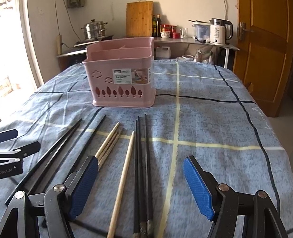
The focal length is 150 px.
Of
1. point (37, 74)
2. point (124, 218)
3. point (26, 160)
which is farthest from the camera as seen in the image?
point (37, 74)

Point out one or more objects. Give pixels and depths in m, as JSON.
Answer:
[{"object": "pink basket", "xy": [120, 79], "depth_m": 0.290}, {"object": "worktop", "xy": [212, 127], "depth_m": 0.248}, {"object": "pale wooden chopstick", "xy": [121, 177], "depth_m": 0.179}]

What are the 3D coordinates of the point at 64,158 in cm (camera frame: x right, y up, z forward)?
(-13.4, -6.6, 20.8)

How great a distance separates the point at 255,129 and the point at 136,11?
1.65m

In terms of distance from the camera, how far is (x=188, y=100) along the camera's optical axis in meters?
0.33

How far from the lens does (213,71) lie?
49.4cm

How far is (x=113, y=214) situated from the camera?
138 millimetres

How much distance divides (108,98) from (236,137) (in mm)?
275

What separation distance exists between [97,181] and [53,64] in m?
1.65

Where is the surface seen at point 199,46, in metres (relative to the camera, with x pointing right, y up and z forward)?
(0.583, 0.789, 1.396)

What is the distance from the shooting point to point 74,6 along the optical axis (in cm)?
125.8

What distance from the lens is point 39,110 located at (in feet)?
1.09

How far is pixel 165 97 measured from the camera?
345 mm

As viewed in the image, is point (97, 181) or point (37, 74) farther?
point (37, 74)

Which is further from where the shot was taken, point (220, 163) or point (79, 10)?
point (79, 10)

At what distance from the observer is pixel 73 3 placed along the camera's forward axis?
1.23 meters

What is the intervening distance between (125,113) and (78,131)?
0.10 m

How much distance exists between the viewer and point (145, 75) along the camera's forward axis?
278 mm
